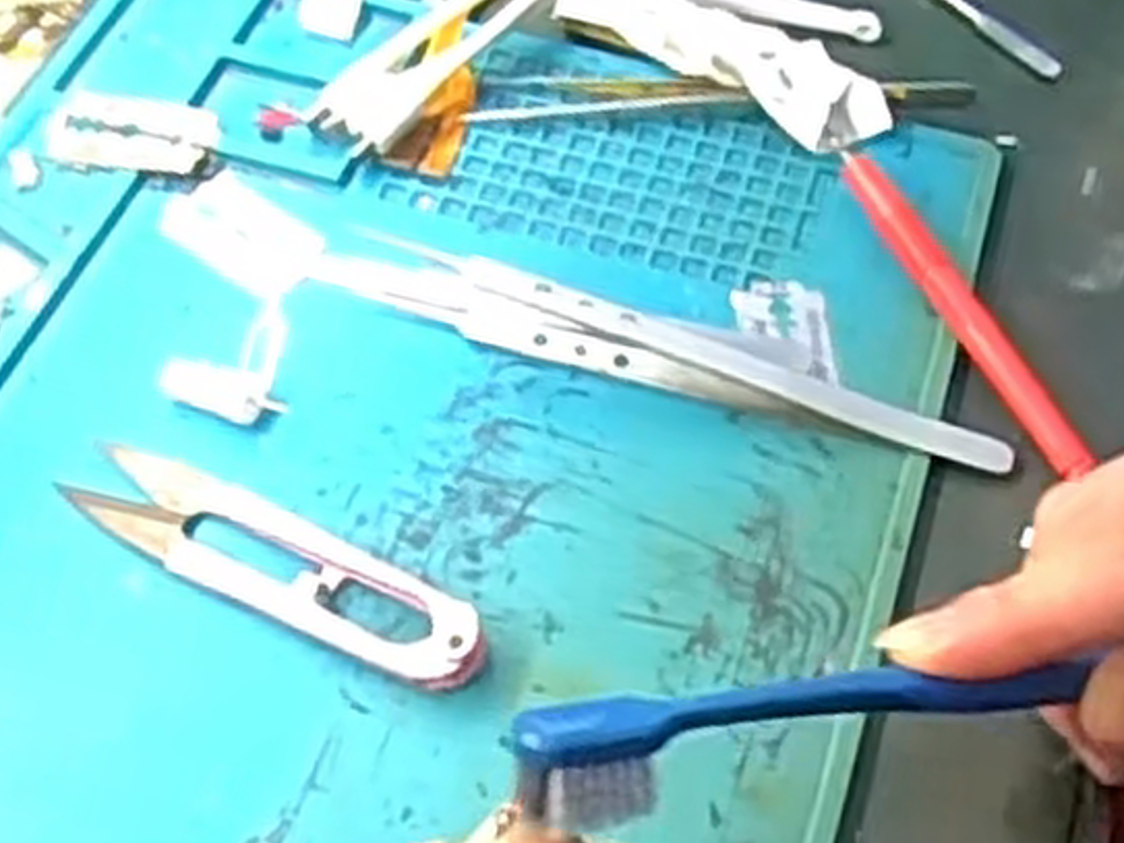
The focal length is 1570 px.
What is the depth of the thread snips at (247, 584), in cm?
32.9
